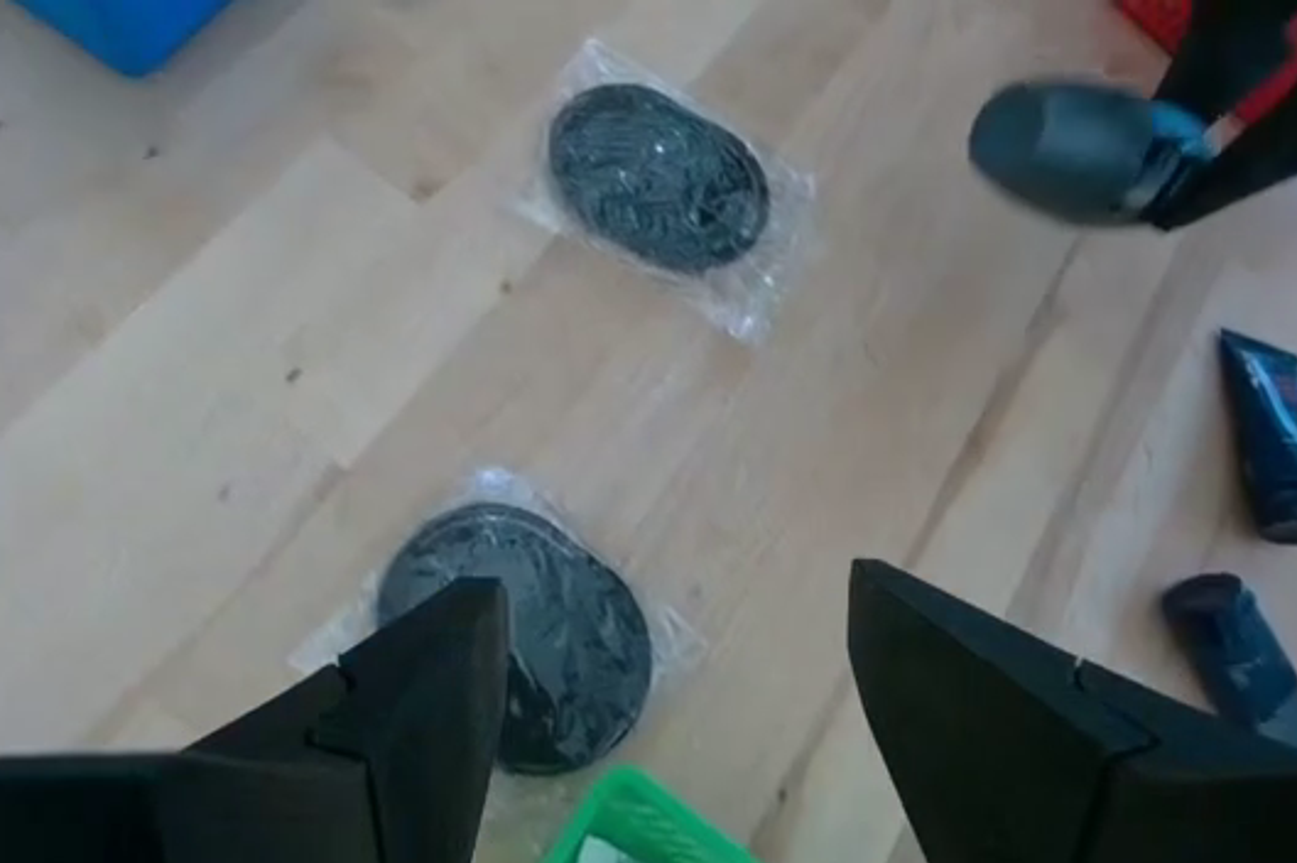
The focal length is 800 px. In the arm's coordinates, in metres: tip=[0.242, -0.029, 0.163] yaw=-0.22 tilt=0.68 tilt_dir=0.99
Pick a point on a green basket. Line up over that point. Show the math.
Green basket: at (633, 812)
Spot straight below the gripper: (492, 644)
Offset right in the picture ≈ 0.033 m
Offset up in the picture ≈ -0.047 m
Picture right, in the arm's axes = (cos(yaw), sin(yaw)) = (cos(-0.22), sin(-0.22)) = (0.976, -0.218)
Picture up, in the arm's axes = (-sin(yaw), cos(yaw)) = (0.218, 0.976)
Move = offset right × picture right + offset up × picture up = 0.033 × (0.976, -0.218) + (-0.047) × (0.218, 0.976) = (0.022, -0.053) m
Goal = tip + move = (0.242, -0.029) + (0.022, -0.053) = (0.264, -0.082) m
Length of the move = √(0.022² + (-0.053)²) = 0.057 m
Lined up already (within 0.02 m)? 0.057 ≥ 0.02, so no
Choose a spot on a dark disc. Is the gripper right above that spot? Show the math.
Dark disc: at (579, 665)
Spot straight below the gripper: (492, 644)
Offset right in the picture ≈ 0.028 m
Offset up in the picture ≈ -0.007 m
Picture right, in the arm's axes = (cos(yaw), sin(yaw)) = (cos(-0.22), sin(-0.22)) = (0.976, -0.218)
Picture up, in the arm's axes = (-sin(yaw), cos(yaw)) = (0.218, 0.976)
Move = offset right × picture right + offset up × picture up = 0.028 × (0.976, -0.218) + (-0.007) × (0.218, 0.976) = (0.026, -0.013) m
Goal = tip + move = (0.242, -0.029) + (0.026, -0.013) = (0.268, -0.042) m
Length of the move = √(0.026² + (-0.013)²) = 0.029 m
Lined up (within 0.02 m)? 0.029 ≥ 0.02, so no
